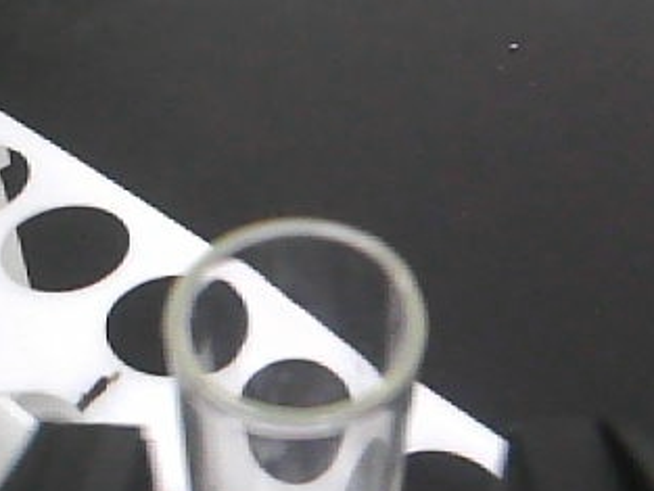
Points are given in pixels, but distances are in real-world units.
spatial distance the spot at pixel x=648, y=36 to the spot at pixel x=550, y=310 ... 0.158 meters
sensor-to-spot at pixel x=270, y=452 distance ... 0.090 meters
the spot at pixel x=166, y=40 or the spot at pixel x=550, y=310 in front ... the spot at pixel x=550, y=310
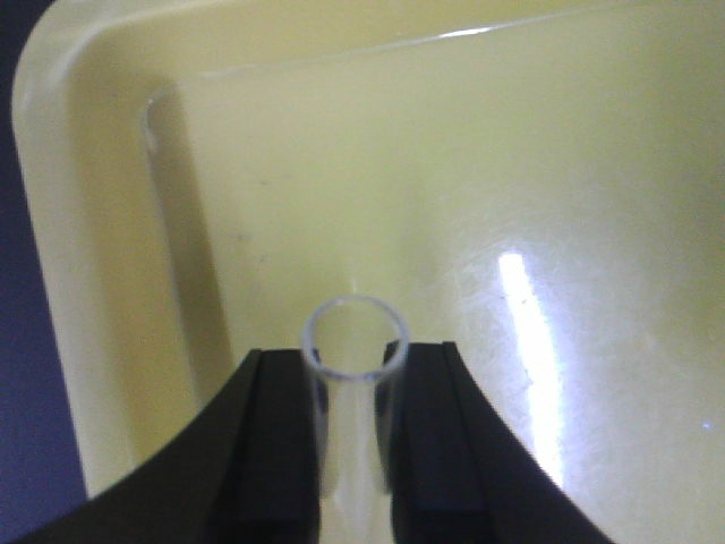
spatial distance the spot at pixel x=534, y=329 to the spot at pixel x=213, y=86 ... 0.130 meters
sensor-to-spot at pixel x=213, y=86 distance ... 0.177 meters
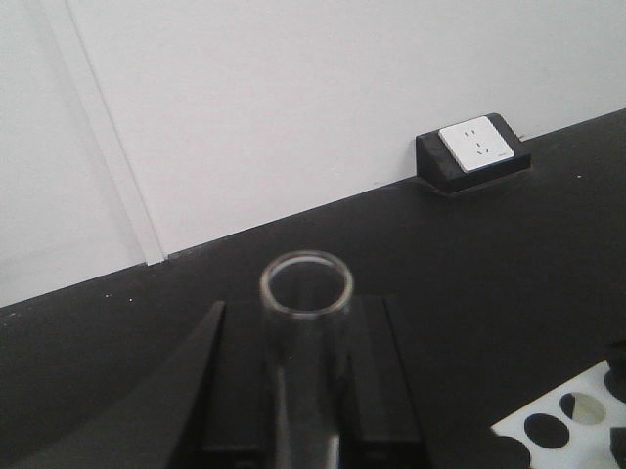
spatial distance the spot at pixel x=77, y=178 to the spot at pixel x=95, y=426 ... 0.607 meters
sensor-to-spot at pixel x=33, y=220 distance ... 0.621 meters
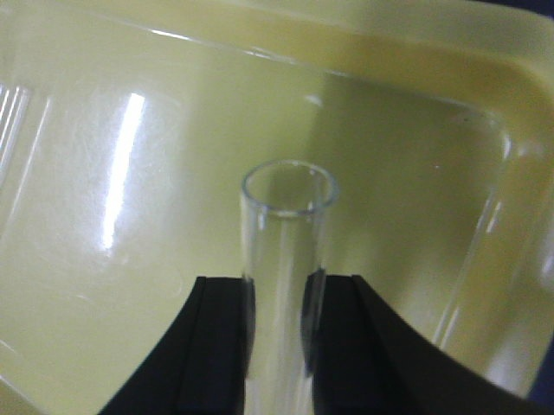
spatial distance the spot at pixel x=396, y=47 to the spot at pixel x=459, y=119 ... 0.035 meters
sensor-to-spot at pixel x=473, y=129 distance ... 0.142 meters
